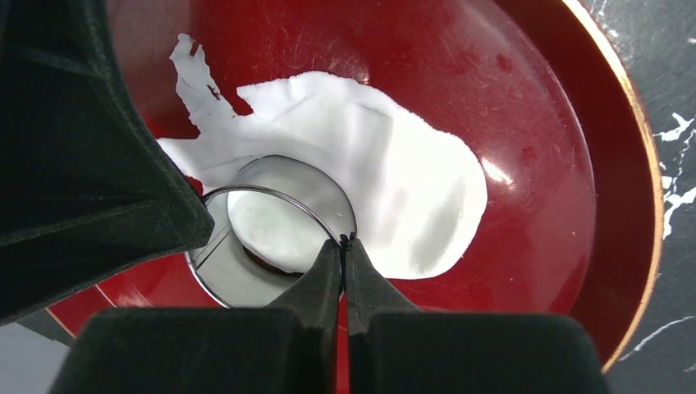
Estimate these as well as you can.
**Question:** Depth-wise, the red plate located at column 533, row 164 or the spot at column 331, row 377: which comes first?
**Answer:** the spot at column 331, row 377

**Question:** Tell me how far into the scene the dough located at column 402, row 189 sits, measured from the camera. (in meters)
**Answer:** 0.146 m

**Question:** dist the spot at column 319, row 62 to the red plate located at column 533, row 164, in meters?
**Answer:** 0.090 m

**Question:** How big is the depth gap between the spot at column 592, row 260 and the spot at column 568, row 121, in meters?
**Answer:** 0.022 m

